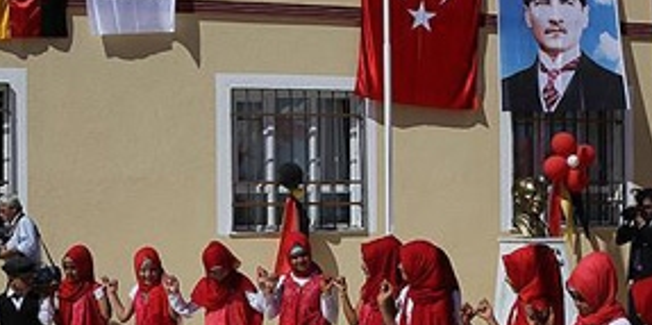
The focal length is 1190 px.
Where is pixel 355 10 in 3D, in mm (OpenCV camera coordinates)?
(306, -1609, 12787)

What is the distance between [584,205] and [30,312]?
295 inches

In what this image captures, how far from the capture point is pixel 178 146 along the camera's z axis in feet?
39.5

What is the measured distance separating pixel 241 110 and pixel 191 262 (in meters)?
1.68

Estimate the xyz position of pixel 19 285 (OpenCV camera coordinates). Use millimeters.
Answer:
(-2058, 822, 7879)

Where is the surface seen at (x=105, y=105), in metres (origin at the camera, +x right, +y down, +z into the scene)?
(-2.19, -0.57, 11.80)

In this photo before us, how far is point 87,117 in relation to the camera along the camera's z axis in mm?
11733

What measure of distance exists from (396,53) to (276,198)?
2.00 meters

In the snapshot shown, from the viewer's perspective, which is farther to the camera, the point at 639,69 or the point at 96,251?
the point at 639,69

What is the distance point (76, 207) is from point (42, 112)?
0.99 m

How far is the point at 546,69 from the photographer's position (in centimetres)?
1349

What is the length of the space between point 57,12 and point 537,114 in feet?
17.8

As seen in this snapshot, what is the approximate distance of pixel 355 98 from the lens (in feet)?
42.0

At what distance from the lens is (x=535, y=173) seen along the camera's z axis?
13.5 metres

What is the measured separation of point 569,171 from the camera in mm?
12450

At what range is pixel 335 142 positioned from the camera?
12820mm

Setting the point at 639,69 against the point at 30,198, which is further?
the point at 639,69

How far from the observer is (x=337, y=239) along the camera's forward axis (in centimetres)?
1252

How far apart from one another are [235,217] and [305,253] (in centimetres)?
500

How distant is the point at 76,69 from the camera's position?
1174cm
